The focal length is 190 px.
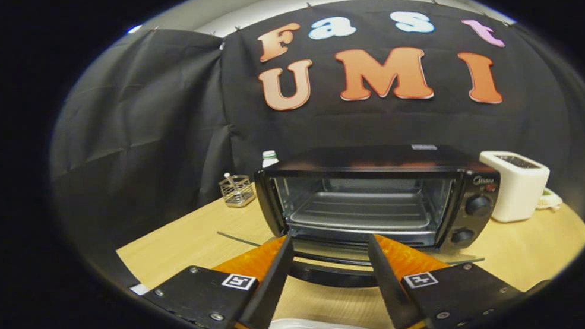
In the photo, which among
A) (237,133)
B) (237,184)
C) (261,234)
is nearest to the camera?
(261,234)

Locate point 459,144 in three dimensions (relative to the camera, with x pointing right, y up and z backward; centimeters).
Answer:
(58.3, 8.7, -48.3)

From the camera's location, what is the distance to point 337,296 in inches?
8.27

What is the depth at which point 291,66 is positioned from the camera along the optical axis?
73.9 centimetres

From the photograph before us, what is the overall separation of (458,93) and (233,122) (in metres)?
1.09

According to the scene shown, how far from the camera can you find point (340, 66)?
634 mm

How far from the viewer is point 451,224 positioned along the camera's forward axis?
0.585 ft

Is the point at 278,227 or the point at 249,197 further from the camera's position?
the point at 249,197

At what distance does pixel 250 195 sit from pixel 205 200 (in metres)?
0.50

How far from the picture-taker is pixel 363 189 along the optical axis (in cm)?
44.3

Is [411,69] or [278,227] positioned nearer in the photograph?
[278,227]

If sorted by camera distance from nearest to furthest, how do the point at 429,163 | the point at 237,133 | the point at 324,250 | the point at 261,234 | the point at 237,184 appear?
the point at 429,163
the point at 324,250
the point at 261,234
the point at 237,184
the point at 237,133

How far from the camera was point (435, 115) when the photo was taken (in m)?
0.51

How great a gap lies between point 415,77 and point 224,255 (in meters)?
0.83

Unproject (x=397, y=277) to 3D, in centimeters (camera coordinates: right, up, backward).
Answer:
(5.1, -6.9, -7.2)

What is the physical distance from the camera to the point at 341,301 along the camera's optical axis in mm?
196

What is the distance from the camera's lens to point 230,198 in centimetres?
67.4

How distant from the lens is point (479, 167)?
0.16 metres

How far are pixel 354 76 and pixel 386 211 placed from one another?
57.2 cm

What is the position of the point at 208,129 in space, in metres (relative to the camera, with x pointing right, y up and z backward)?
(-0.495, 0.226, -1.018)

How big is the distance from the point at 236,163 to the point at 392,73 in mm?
965

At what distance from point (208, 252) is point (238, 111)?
0.83m

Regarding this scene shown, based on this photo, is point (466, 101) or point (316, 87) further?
point (316, 87)
